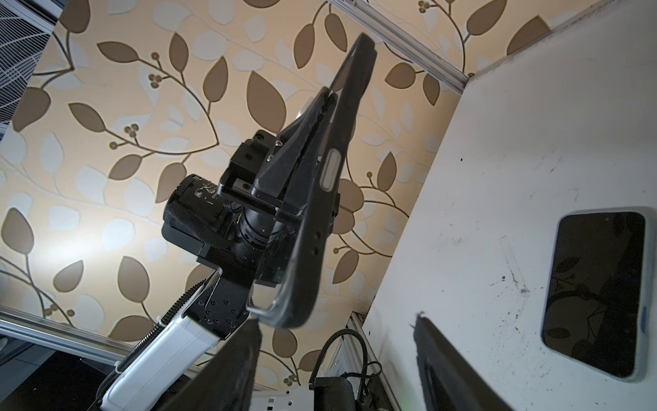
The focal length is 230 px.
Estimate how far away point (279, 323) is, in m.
0.074
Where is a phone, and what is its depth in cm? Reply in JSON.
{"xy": [597, 291], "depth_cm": 23.2}
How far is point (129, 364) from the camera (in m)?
0.276
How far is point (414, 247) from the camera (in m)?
0.556
